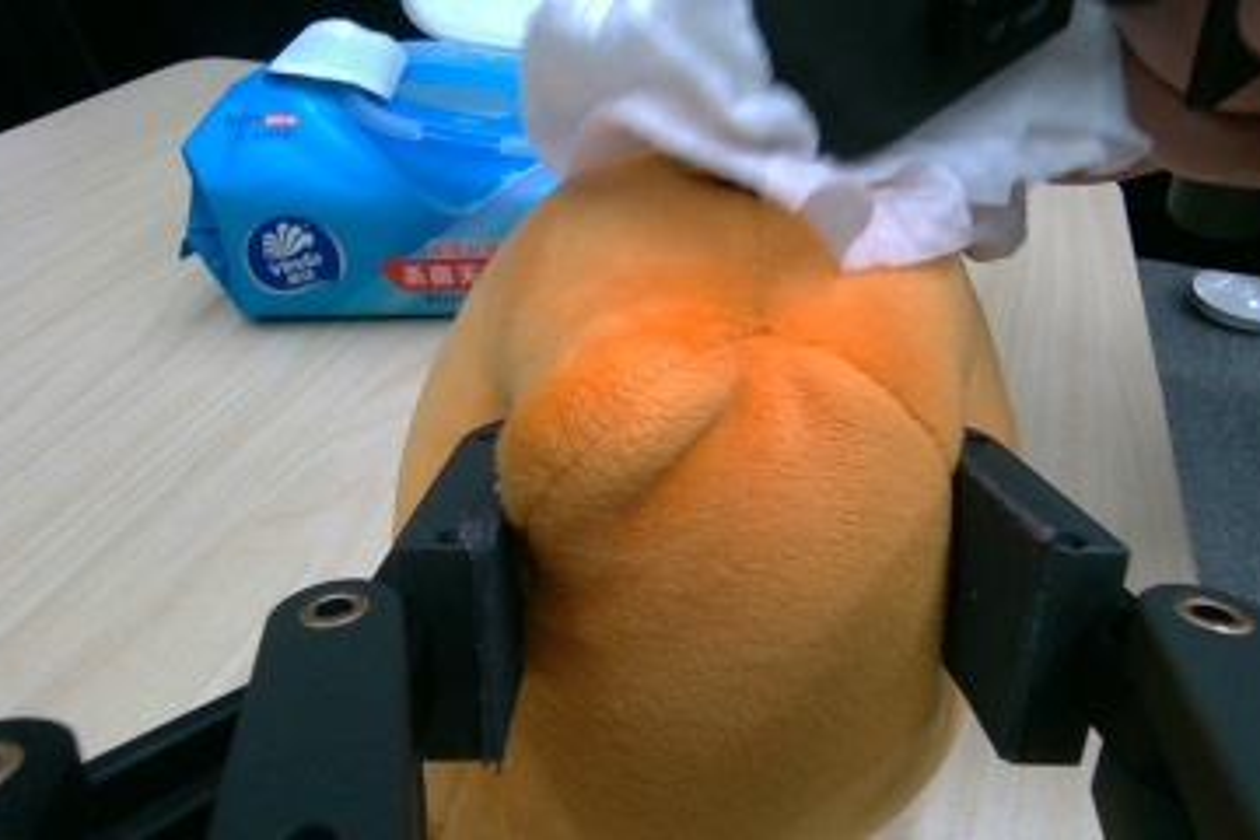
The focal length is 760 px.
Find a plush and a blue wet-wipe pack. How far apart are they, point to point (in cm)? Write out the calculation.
Plush: pixel (733, 390), depth ~ 7.6 cm
Blue wet-wipe pack: pixel (362, 190), depth ~ 25.6 cm
Gap across the image ~ 13.0 cm
Depth gap = 25.6 - 7.6 = 18.0 cm
Total distance = sqrt(gap across the image**2 + depth gap**2) = sqrt(13.0**2 + 18.0**2) = 22.2 cm
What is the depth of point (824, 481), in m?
0.076
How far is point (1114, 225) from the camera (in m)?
0.347
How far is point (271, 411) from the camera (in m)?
0.255
